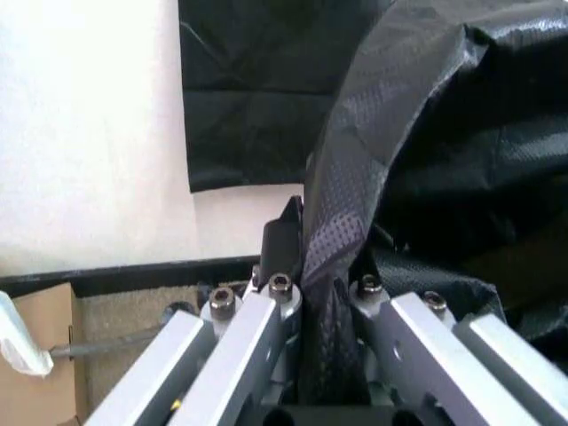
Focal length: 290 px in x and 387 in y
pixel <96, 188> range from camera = 44.9 cm
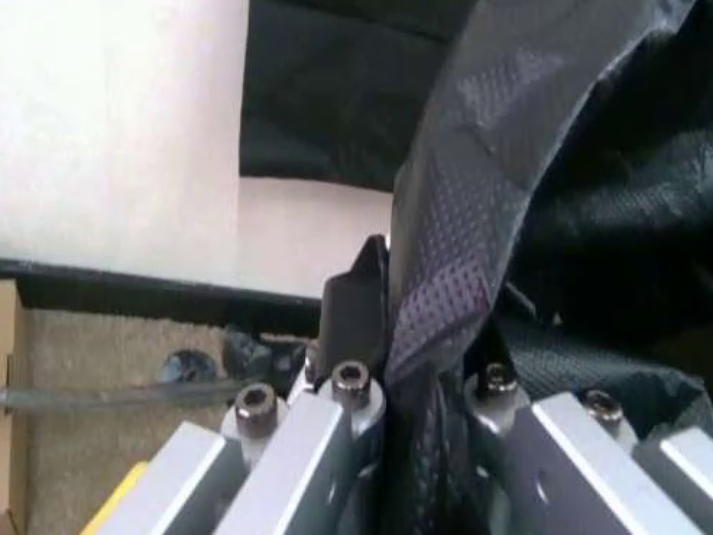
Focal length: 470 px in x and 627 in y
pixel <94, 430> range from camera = 47.2 cm
